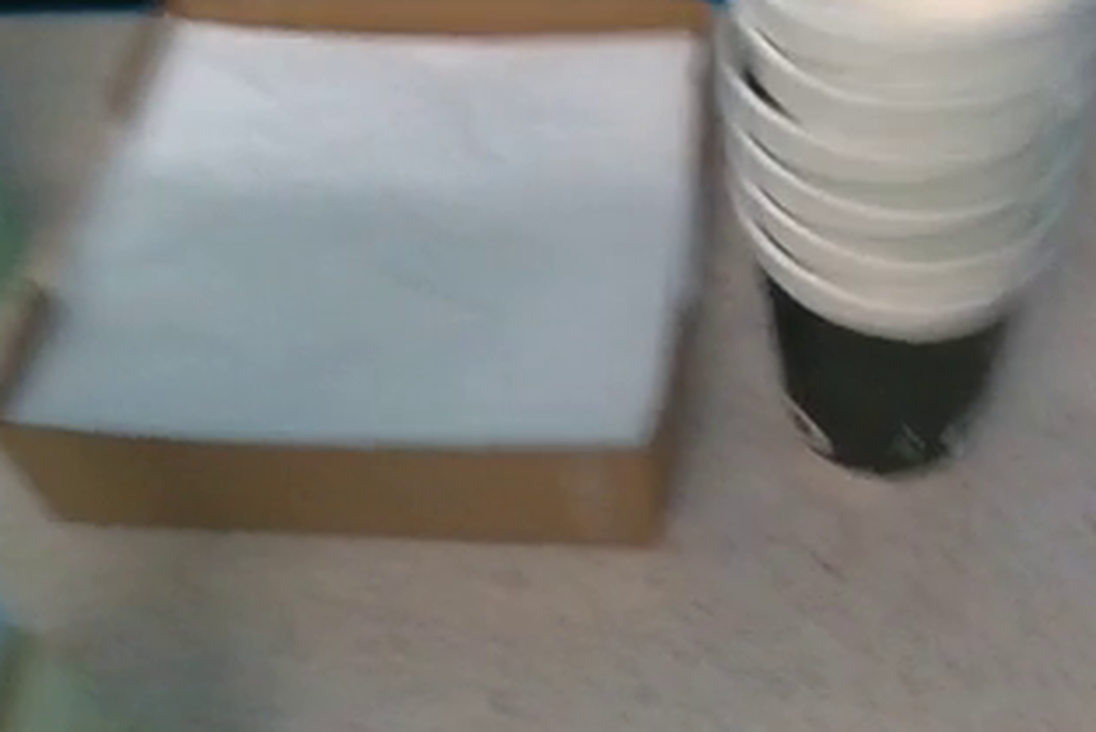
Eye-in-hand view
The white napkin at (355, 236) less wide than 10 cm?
no

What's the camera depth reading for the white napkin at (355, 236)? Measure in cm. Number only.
46.4

